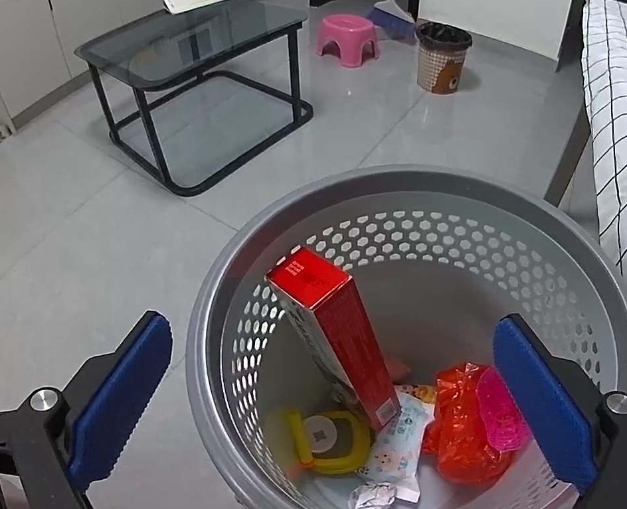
**In this image, is the small lined bin at (443, 57) over 200 centimeters away from the camera?**
No

**Which sits closer to the camera, the pink stool at (347, 34) or the grey perforated basket at (420, 183), in this frame?**
The grey perforated basket

**Please report the distance between the lens and the orange-red plastic bag at (459, 422).**
27 centimeters

**So how far away from us is the red box at (340, 322) in this picture?**
26 centimeters

**depth from camera for the wipes packet at (400, 442)**
37 centimeters

